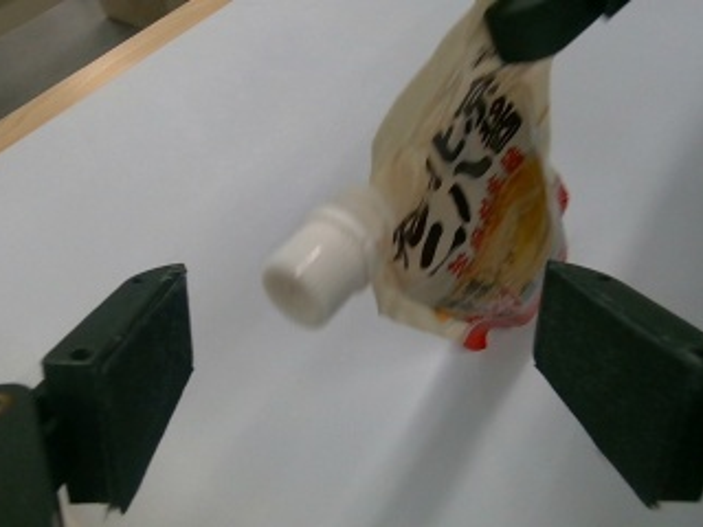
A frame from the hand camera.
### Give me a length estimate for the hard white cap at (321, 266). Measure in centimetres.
About 3.2 centimetres

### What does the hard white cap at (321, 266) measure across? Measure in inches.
About 0.7 inches

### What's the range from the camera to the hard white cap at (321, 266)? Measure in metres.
About 0.096 metres

